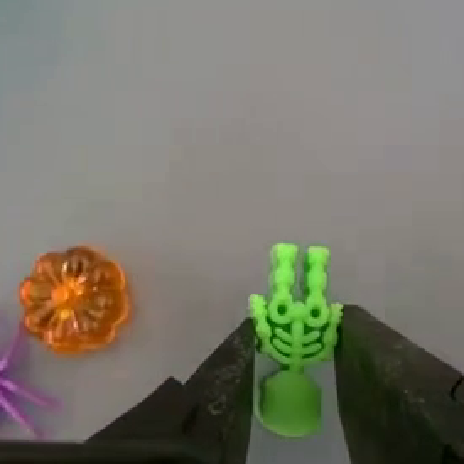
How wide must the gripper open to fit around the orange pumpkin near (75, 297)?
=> roughly 0.022 m
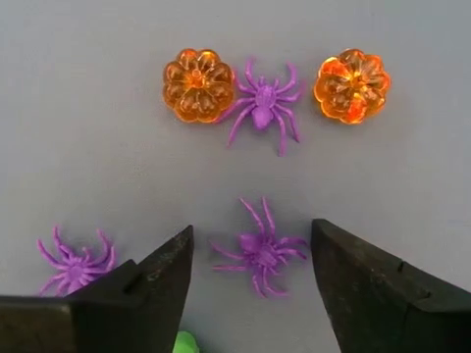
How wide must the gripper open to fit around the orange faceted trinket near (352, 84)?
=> roughly 0.021 m
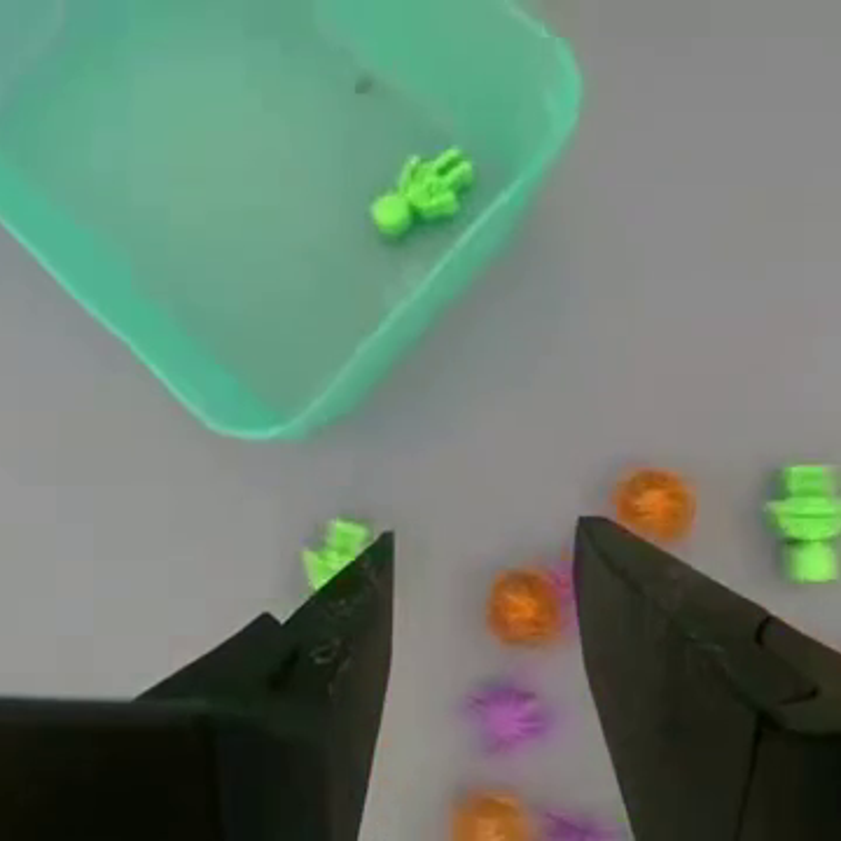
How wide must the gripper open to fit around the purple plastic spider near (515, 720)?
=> roughly 0.019 m
